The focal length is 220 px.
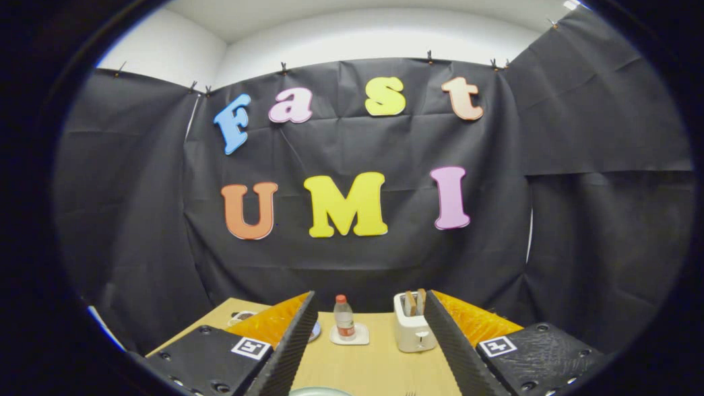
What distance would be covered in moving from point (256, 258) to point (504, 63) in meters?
1.832

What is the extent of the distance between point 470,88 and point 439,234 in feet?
2.845

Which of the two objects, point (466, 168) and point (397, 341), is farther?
point (466, 168)

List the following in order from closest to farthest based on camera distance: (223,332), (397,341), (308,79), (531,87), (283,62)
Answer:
(223,332) < (397,341) < (531,87) < (308,79) < (283,62)

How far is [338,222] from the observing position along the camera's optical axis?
2.988 ft

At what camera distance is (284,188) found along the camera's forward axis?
0.965 meters

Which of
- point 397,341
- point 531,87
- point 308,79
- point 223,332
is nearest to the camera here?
point 223,332

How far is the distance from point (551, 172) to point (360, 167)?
0.804 m

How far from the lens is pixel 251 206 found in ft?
3.207

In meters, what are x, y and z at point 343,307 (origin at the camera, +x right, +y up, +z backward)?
(-0.031, -0.371, -0.563)

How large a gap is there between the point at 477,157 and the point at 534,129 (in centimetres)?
32.4

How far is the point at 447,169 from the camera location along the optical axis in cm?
83.3

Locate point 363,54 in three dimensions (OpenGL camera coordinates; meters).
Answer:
(0.042, 1.027, -1.066)

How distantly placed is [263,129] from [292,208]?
0.503m

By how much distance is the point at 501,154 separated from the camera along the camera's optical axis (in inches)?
30.57

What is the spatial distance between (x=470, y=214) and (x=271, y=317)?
89.3cm

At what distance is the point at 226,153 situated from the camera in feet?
3.410

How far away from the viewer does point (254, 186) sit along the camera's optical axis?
98.9cm

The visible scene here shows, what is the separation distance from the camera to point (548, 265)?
0.536 metres

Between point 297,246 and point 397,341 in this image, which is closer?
point 397,341

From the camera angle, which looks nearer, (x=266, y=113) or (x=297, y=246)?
(x=297, y=246)

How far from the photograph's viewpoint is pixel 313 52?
3.740 feet

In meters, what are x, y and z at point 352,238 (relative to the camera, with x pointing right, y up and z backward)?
(0.001, -0.195, -0.894)
